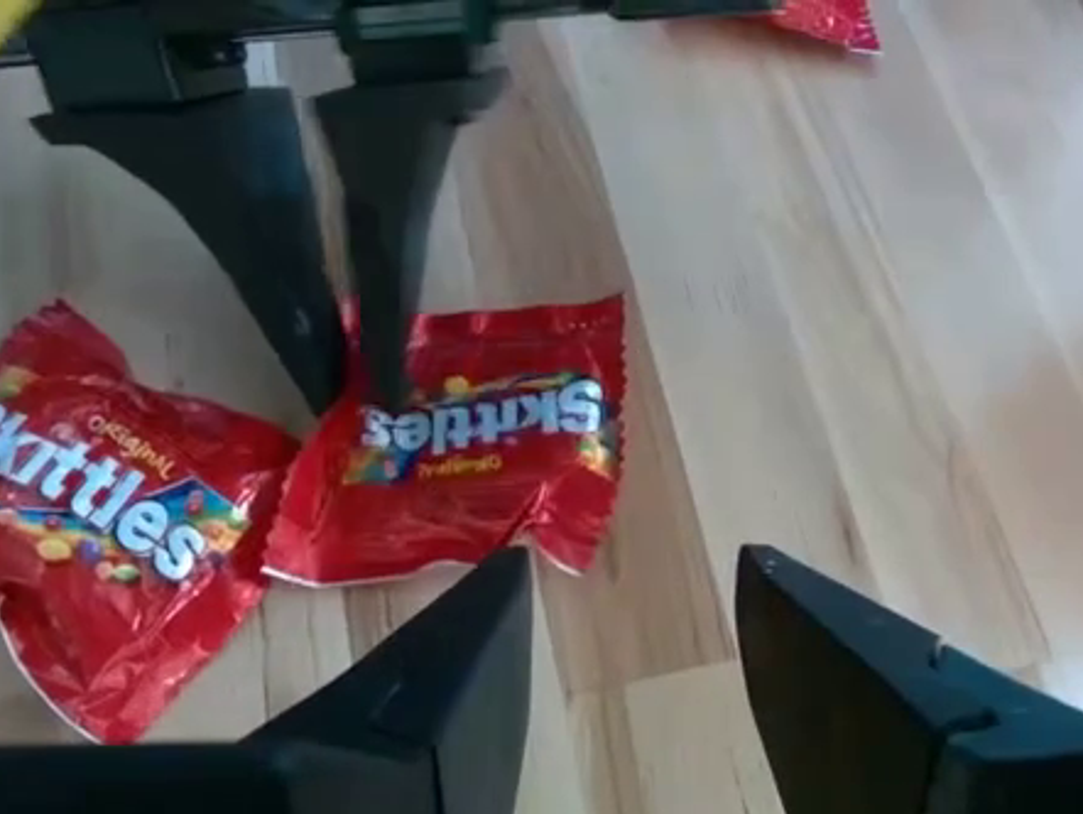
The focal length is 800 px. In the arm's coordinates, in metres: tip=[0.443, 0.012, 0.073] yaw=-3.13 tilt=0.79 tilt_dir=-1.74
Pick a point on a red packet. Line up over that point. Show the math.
Red packet: at (79, 511)
Spot straight below the gripper: (557, 659)
Gap right in the image ≈ -0.099 m
Gap up in the image ≈ 0.022 m
Image right, in the arm's axes = (cos(yaw), sin(yaw)) = (cos(-3.13), sin(-3.13)) = (-1.000, -0.012)
Image up, in the arm's axes = (-sin(yaw), cos(yaw)) = (0.012, -1.000)
Move = gap right × image right + gap up × image up = -0.099 × (-1.000, -0.012) + 0.022 × (0.012, -1.000) = (0.099, -0.021) m
Goal = tip + move = (0.443, 0.012) + (0.099, -0.021) = (0.542, -0.009) m
Length of the move = √(0.099² + (-0.021)²) = 0.101 m
Already lined up (within 0.02 m)? 0.101 ≥ 0.02, so no
